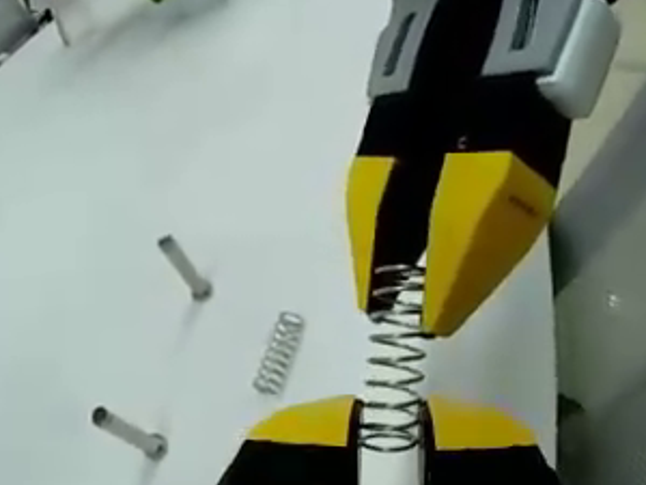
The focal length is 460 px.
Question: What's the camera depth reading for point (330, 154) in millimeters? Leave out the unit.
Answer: 376

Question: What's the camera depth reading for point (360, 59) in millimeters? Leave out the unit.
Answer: 468

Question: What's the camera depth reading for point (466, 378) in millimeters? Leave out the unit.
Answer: 233

